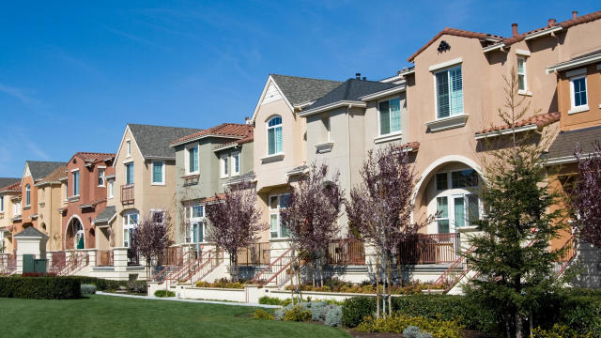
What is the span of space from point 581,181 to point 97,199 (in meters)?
40.4

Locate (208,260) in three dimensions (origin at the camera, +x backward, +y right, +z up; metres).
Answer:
(-35.28, -4.56, -4.51)

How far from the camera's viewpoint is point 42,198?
2400 inches

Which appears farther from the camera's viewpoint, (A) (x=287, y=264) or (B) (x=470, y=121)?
(A) (x=287, y=264)

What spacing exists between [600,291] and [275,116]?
2109cm

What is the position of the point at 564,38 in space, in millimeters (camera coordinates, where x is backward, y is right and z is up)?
(-24406, 9013, 4467)

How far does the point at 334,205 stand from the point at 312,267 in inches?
102

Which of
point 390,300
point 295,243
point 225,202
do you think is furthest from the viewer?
point 225,202

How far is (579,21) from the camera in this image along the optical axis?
24.1m

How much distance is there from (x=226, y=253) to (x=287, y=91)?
8735mm

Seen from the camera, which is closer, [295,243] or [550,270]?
[550,270]

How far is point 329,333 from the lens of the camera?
58.9ft

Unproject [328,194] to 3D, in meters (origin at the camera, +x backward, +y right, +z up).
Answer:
(-27.98, 1.08, -1.01)

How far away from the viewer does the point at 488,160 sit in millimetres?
24031

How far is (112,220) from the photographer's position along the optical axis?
160 feet

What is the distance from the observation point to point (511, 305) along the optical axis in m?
15.2

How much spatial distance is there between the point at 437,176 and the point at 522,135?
4782 millimetres

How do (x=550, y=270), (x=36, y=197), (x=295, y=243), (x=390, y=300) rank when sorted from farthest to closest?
(x=36, y=197) → (x=295, y=243) → (x=390, y=300) → (x=550, y=270)

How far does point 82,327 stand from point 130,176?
2882 cm

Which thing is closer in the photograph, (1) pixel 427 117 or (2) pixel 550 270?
(2) pixel 550 270

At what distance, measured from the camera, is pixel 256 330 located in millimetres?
18500

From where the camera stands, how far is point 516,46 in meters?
24.9

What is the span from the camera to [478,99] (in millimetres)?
24906
